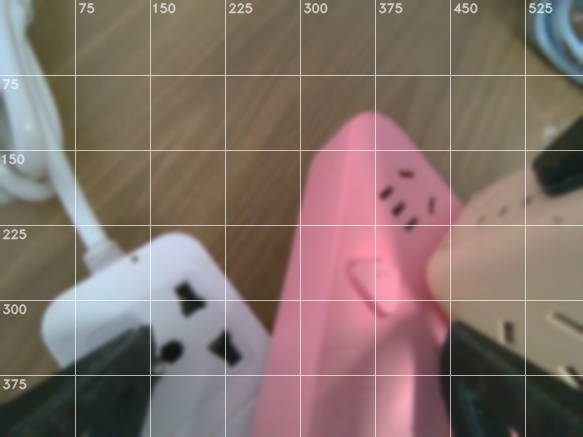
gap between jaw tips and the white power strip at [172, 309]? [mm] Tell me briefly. Something like 37 mm.
